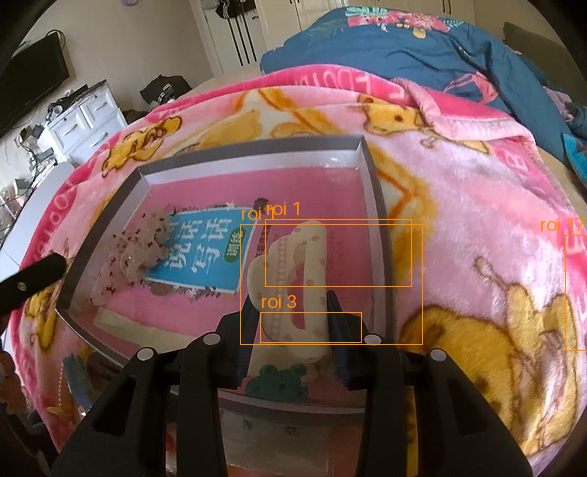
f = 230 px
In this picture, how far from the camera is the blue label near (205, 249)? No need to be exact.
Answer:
approximately 0.18 meters
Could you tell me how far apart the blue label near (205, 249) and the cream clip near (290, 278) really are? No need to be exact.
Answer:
approximately 0.10 meters
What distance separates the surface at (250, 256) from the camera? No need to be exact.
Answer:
approximately 0.17 meters
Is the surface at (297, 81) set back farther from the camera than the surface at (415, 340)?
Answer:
yes
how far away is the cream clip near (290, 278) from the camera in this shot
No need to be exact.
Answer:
approximately 0.12 meters
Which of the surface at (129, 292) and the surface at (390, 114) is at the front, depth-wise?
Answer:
the surface at (129, 292)
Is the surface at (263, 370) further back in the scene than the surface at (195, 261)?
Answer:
no
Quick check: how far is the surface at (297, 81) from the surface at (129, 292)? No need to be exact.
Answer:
approximately 0.43 meters
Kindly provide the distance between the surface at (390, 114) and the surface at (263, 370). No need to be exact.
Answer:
approximately 0.34 meters
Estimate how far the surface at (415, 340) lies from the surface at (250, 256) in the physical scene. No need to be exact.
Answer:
approximately 0.13 meters
